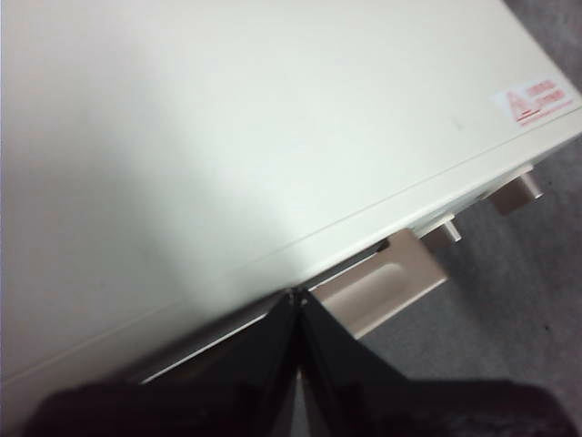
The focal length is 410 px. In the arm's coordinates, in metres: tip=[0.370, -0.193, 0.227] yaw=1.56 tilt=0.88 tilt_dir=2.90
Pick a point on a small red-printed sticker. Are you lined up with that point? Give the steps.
Small red-printed sticker: at (528, 102)
Where the gripper would land, going straight down: (289, 329)
Offset right in the image: about 0.123 m
Offset up in the image: about 0.121 m
Image right, in the arm's axes = (cos(yaw), sin(yaw)) = (cos(1.56), sin(1.56)) = (0.011, 1.000)
Image up, in the arm's axes = (-sin(yaw), cos(yaw)) = (-1.000, 0.011)
Move = offset right * image right + offset up * image up = 0.123 * (0.011, 1.000) + 0.121 * (-1.000, 0.011) = (-0.120, 0.124) m
Goal = tip + move = (0.370, -0.193) + (-0.120, 0.124) = (0.250, -0.069) m
Distance to move = sqrt((-0.120)^2 + 0.124^2) = 0.173 m
Lined up (within 0.02 m)? 0.173 >= 0.02, so no
